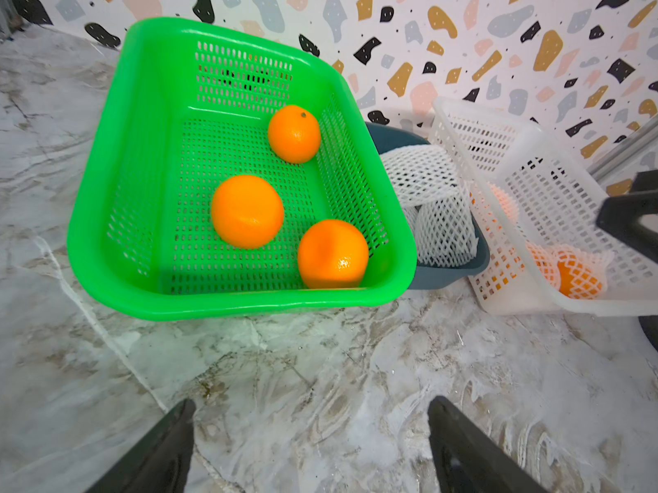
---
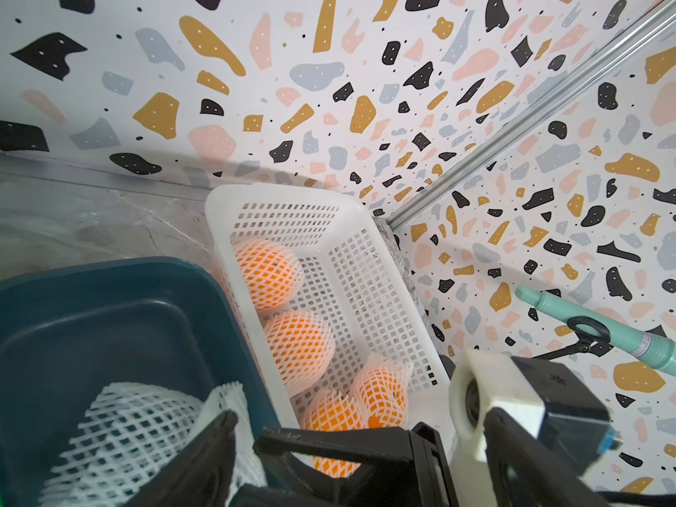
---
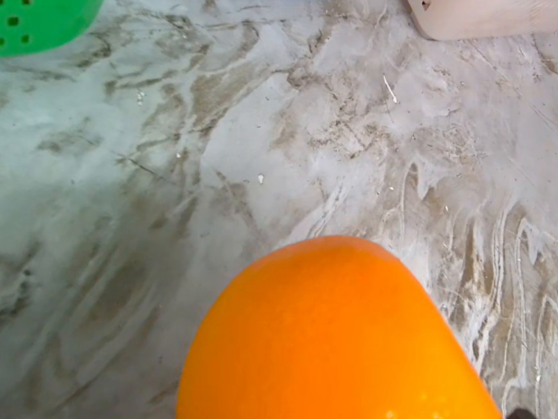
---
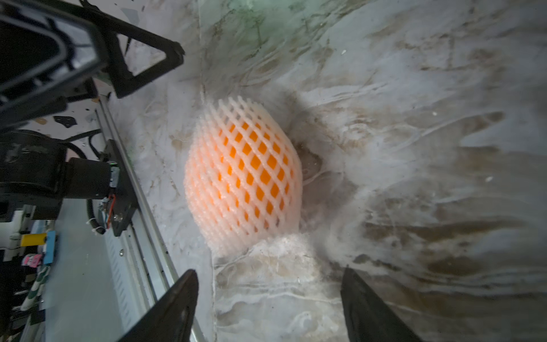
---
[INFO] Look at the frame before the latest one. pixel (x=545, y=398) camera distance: 22.1 cm
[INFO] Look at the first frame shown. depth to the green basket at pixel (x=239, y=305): 18.3 cm
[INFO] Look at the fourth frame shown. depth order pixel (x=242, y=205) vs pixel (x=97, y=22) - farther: Pixel (x=97, y=22)
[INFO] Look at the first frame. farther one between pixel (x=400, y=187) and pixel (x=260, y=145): Pixel (x=260, y=145)
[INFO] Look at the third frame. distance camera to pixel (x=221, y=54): 21.0 cm
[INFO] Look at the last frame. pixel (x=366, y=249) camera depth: 12.0 cm
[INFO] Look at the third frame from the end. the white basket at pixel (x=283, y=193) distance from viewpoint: 34.2 cm
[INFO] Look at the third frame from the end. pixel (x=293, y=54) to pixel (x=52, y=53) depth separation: 5.9 cm
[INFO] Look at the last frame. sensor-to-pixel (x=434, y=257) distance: 10.2 cm
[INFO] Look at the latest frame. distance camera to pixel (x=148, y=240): 27.1 cm
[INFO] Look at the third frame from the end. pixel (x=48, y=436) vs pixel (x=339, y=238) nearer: Pixel (x=48, y=436)
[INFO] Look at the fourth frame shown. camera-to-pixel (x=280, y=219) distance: 11.0 cm
